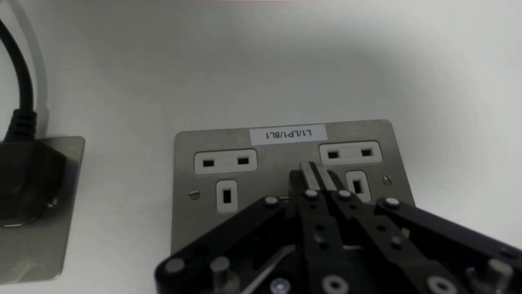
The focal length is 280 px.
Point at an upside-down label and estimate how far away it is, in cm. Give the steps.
Location: (288, 134)
Edges: (250, 137), (326, 131)
Span in pixels = √((326 - 250)² + (137 - 131)²) = 76 px
True span ≈ 5.1 cm
Depth = focal length · true span / span in pixels = 280 · 5.1 / 76 = 18.8 cm
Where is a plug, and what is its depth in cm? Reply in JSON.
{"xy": [28, 180], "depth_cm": 15.2}
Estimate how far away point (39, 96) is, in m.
0.197
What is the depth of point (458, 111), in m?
0.195
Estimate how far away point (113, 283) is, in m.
0.153
